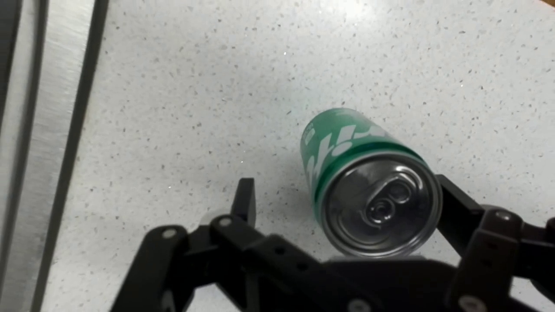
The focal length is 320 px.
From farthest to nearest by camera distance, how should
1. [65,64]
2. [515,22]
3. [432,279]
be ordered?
1. [515,22]
2. [65,64]
3. [432,279]

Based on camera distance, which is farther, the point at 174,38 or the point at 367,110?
the point at 367,110

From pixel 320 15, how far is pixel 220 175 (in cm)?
13.4

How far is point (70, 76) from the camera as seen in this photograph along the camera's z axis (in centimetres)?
20.6

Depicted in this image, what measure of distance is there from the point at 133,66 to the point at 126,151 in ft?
0.197

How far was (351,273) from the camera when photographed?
9.2 cm

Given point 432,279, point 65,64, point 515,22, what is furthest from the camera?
point 515,22

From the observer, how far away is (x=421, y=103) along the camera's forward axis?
0.789 ft

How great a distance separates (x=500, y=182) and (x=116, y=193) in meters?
0.307

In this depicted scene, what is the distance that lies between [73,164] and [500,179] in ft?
1.092

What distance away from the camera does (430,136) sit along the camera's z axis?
0.817 ft

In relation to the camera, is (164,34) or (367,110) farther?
(367,110)

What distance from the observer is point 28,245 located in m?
0.237

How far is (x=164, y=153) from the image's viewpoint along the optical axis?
0.231 m

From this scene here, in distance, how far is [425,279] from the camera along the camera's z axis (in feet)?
0.294

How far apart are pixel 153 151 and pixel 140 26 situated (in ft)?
0.275

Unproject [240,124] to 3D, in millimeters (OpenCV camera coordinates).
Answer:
(-29, -24, 231)

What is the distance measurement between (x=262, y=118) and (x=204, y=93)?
45mm

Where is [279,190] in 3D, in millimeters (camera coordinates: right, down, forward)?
(-1, 26, 250)

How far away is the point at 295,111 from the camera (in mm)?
232

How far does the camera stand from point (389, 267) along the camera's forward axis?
3.73 inches

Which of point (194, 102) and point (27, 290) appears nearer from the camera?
point (194, 102)

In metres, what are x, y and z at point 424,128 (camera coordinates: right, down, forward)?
(0.112, -0.022, 0.247)
